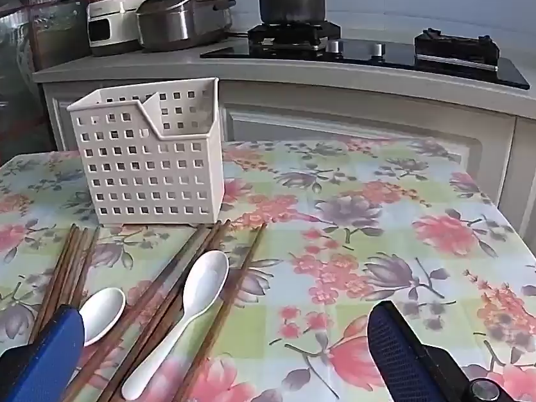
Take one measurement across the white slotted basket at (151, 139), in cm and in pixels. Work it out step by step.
Real span ≈ 16.2 cm
Opposite edges: (142, 84), (150, 223)
Span in the image = √((150 − 142)² + (223 − 84)²) = 139 px
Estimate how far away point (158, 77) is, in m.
1.01
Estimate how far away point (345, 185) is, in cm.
50.1
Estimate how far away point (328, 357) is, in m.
0.27
